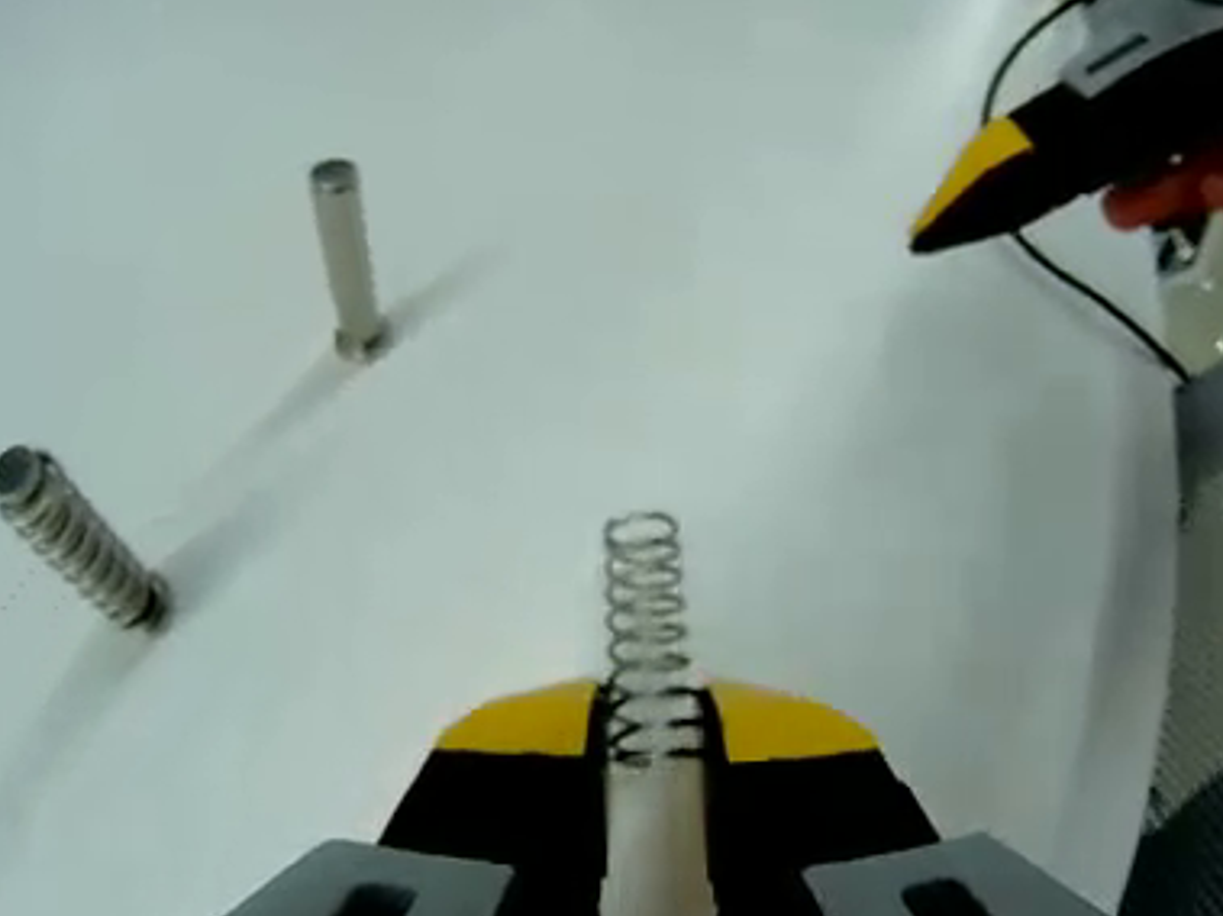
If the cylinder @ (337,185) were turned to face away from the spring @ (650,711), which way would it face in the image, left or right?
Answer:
Left
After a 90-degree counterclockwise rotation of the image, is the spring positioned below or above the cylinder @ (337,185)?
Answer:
Above
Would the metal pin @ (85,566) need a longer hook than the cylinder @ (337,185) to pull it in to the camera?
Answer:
No
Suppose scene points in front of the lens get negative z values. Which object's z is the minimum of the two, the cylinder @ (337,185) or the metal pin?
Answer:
The cylinder
